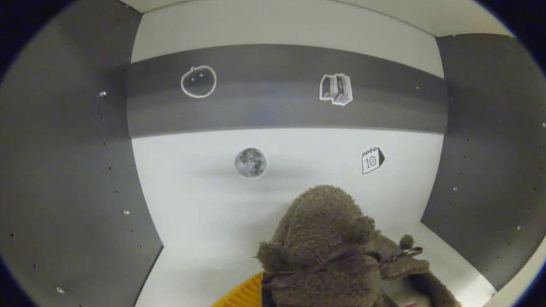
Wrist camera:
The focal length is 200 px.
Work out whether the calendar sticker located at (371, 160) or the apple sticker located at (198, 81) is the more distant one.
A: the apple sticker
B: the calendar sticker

B

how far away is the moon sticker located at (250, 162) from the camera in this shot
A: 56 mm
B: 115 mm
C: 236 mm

C

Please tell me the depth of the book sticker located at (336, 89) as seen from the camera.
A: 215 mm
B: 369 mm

A

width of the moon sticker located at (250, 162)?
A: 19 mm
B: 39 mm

B

